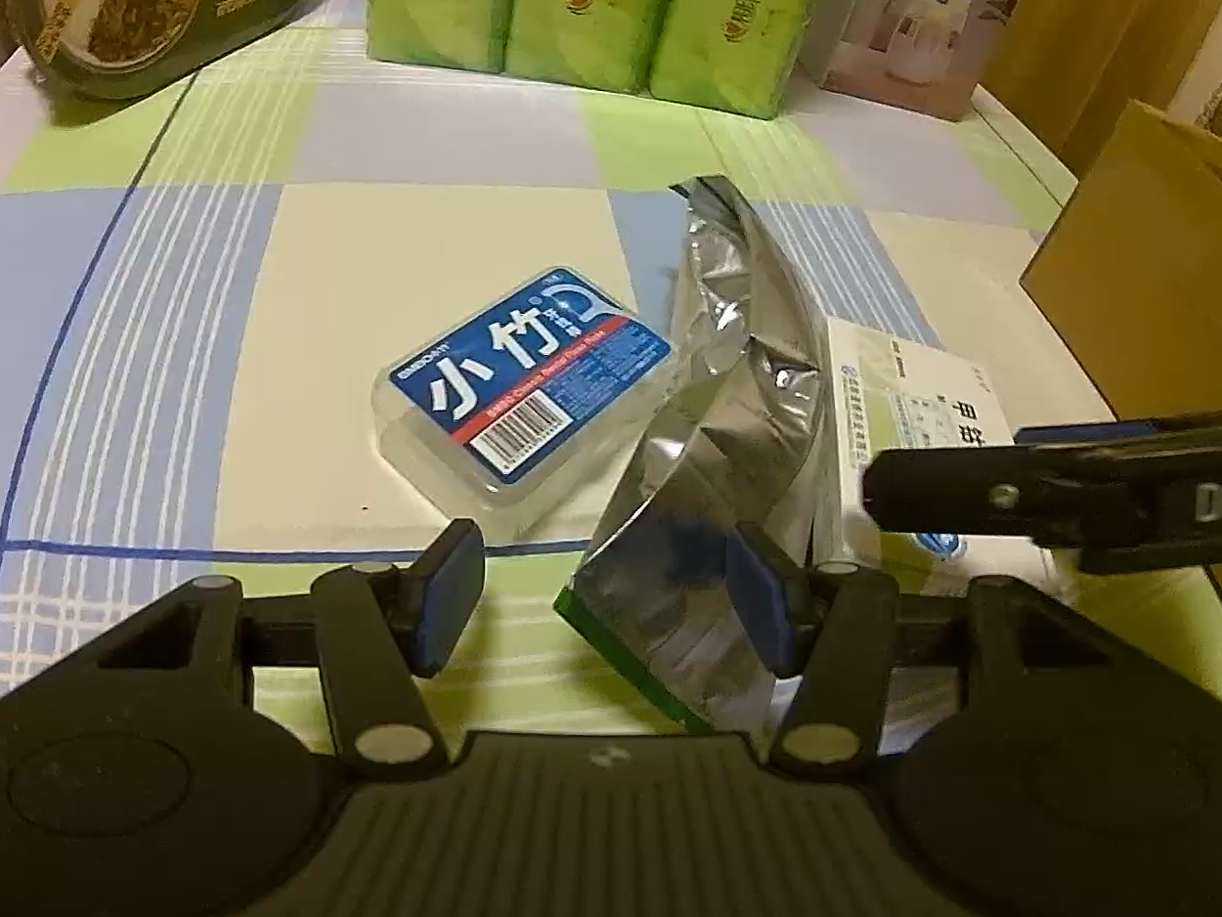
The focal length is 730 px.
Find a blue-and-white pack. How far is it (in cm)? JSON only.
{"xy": [522, 395], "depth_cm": 19.9}
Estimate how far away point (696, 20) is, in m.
0.372
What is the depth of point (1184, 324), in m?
0.265
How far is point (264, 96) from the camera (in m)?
0.328
